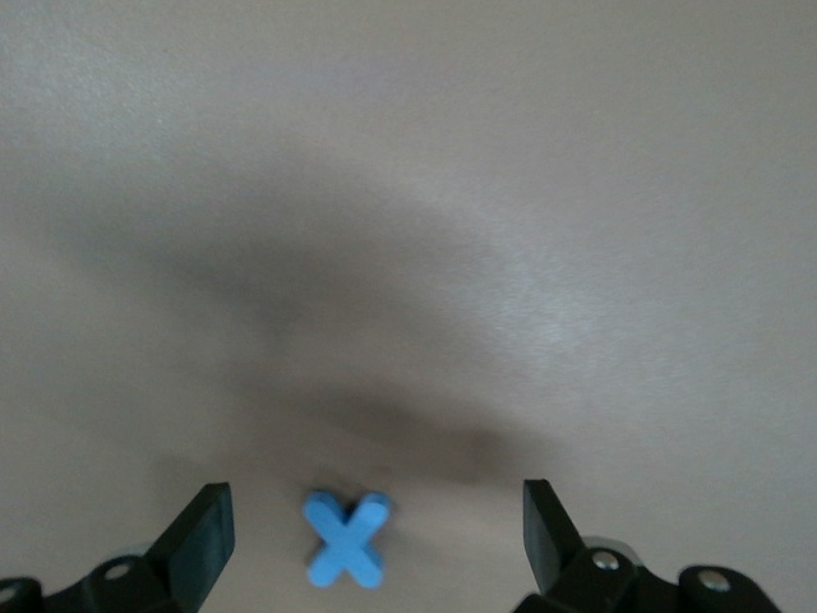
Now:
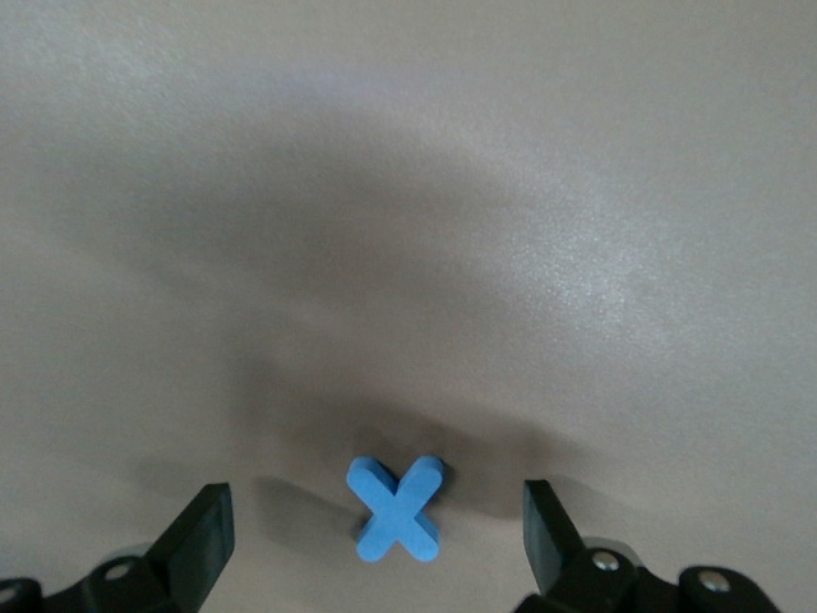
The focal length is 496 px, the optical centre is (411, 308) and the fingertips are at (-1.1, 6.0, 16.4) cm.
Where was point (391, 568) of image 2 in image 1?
[338, 593]
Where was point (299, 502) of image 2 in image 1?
[259, 528]
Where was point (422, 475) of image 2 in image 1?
[370, 509]
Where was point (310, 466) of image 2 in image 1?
[272, 496]
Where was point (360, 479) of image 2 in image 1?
[315, 510]
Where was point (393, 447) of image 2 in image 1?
[347, 482]
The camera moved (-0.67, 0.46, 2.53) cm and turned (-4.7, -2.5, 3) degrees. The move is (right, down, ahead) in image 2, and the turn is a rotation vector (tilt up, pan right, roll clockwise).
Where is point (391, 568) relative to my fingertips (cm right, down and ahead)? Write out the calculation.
Match in image 1: (338, 593)
Lens distortion: small
Without the rotation = (338, 593) rotated by (4.7, 2.5, -3) degrees = (376, 543)
Shift in y = 543 - 568 = -25 px
Pixels from centre = 543 - 308 = 235 px
Depth = (focal length · move down - pixels from centre · move ahead) / shift = (496 · 0.46 - 235 · 2.53) / (-25) = (228.16 - 594.55) / (-25) = -366.39 / (-25) = 14.7 cm
Right of the camera = (x - centre x) · depth / focal length = (391 - 411) · 14.7 / 496 = -0.6 cm
Down from the camera = (y - centre y) · depth / focal length = (568 - 308) · 14.7 / 496 = 7.7 cm
Offset = (right, down, depth) - fingertips = (-0.6, 7.7, 14.7) - (-1.1, 6.0, 16.4) = (0.5, 1.7, -1.7) cm
Between the fingers? maybe
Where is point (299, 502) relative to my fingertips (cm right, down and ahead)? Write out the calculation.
Match in image 1: (259, 528)
Lens distortion: small, but the parallax is too slight for a reliable depth
Depth by eye ≈ 15.3 cm
Right of the camera = (x - centre x) · depth / focal length = (299 - 411) · 15.3 / 496 = -3.5 cm
Down from the camera = (y - centre y) · depth / focal length = (502 - 308) · 15.3 / 496 = 6.0 cm
Offset = (right, down, depth) - fingertips = (-3.5, 6.0, 15.3) - (-1.1, 6.0, 16.4) = (-2.4, 0.0, -1.1) cm
Between the fingers? maybe
